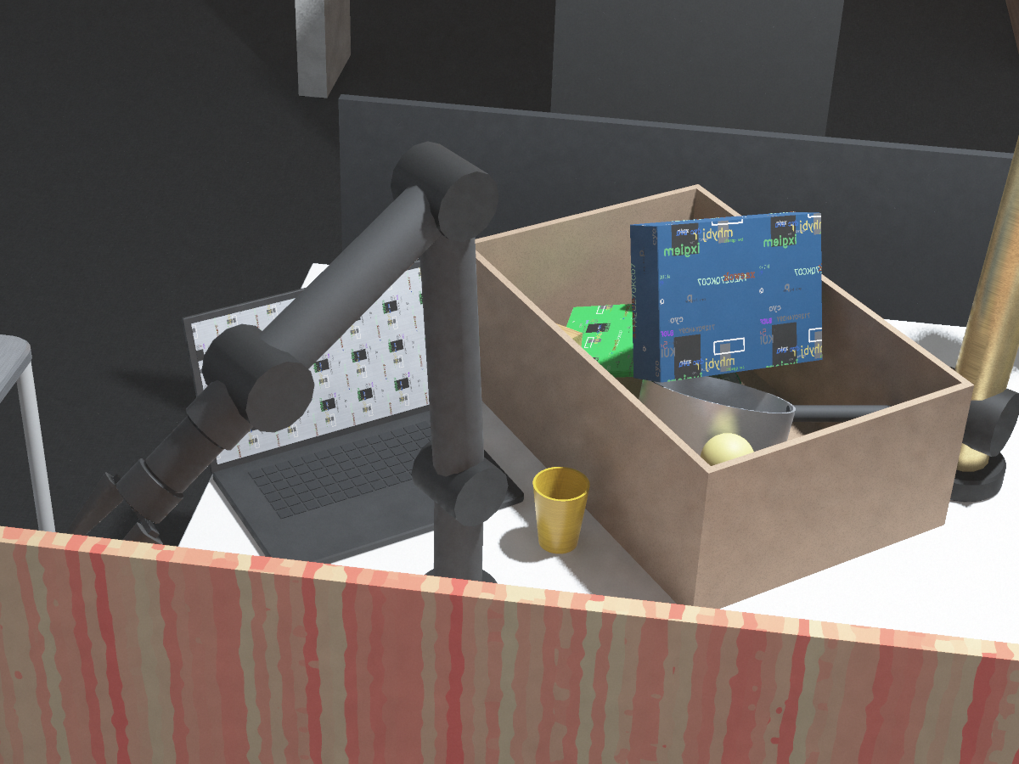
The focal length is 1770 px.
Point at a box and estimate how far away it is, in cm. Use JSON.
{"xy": [725, 294], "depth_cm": 225.6}
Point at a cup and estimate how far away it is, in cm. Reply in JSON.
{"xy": [560, 508], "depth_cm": 218.3}
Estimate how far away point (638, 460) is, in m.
2.15
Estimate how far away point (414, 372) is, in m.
2.45
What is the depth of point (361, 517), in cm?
226.6
